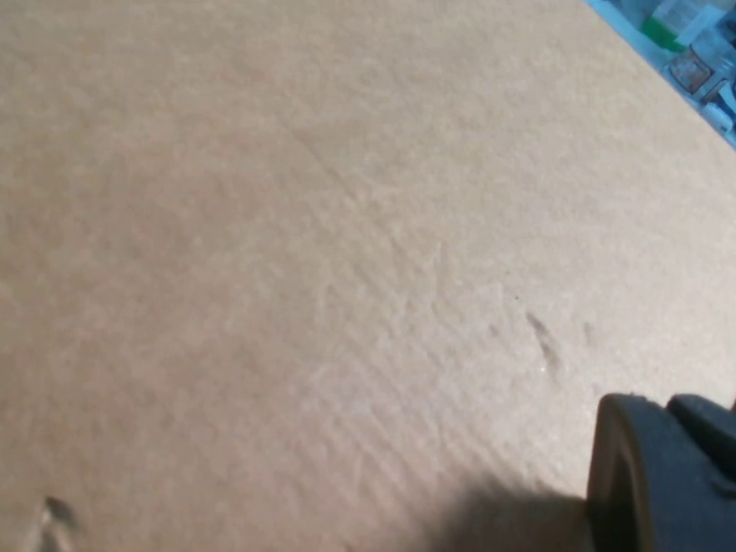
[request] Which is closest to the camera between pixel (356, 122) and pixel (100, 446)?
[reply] pixel (100, 446)
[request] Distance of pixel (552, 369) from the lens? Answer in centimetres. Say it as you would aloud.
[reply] thirteen centimetres
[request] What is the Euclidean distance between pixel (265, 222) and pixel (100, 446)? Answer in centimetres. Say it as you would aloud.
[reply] four centimetres
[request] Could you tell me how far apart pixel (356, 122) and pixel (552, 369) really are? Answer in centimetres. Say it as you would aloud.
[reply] six centimetres
